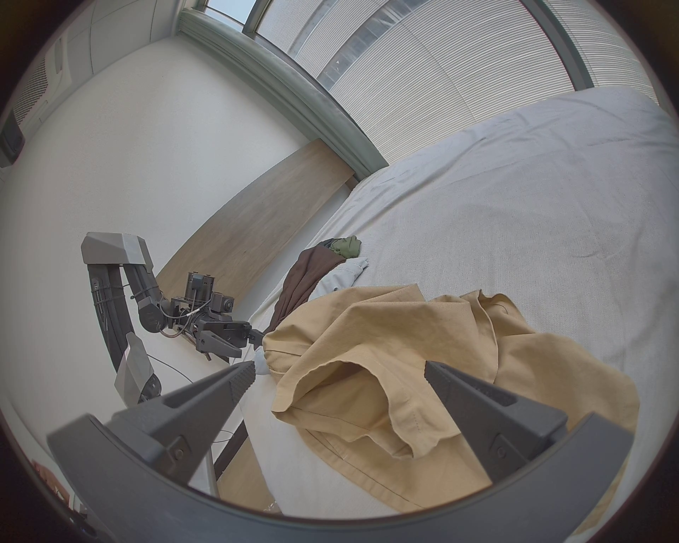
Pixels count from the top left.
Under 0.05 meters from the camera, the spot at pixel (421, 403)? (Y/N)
N
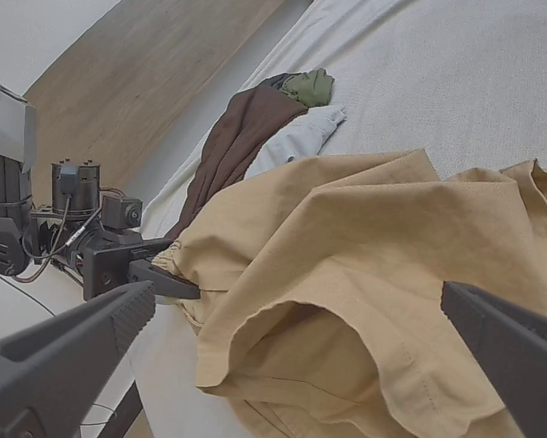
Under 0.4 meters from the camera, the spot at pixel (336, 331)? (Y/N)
Y
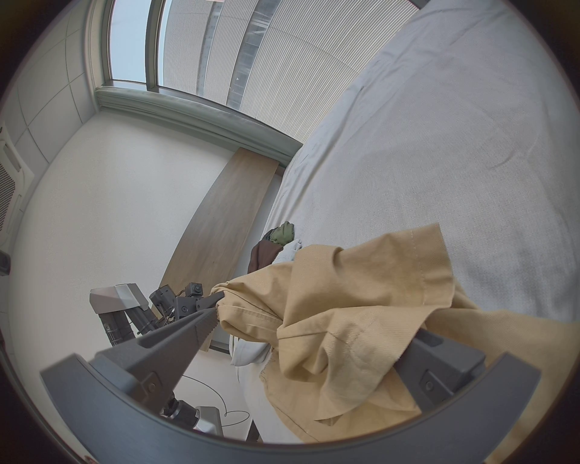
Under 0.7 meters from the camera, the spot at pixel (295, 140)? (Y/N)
N
